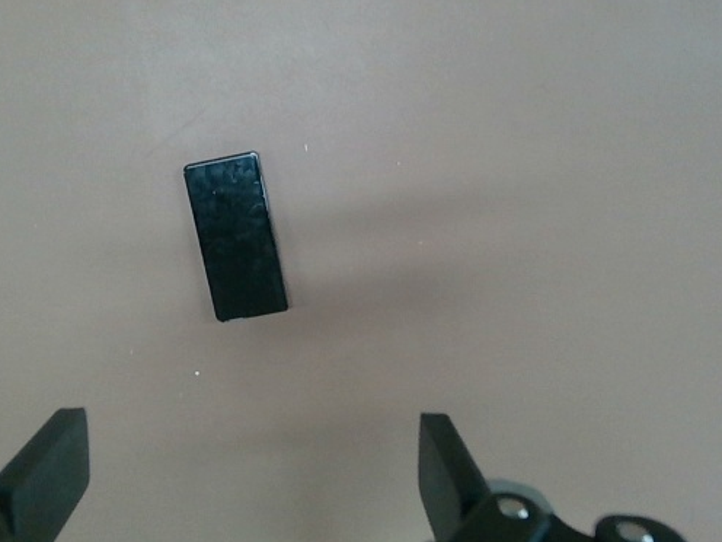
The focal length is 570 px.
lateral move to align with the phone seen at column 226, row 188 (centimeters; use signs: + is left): +5.2
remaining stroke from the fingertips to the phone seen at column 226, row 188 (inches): 15.0
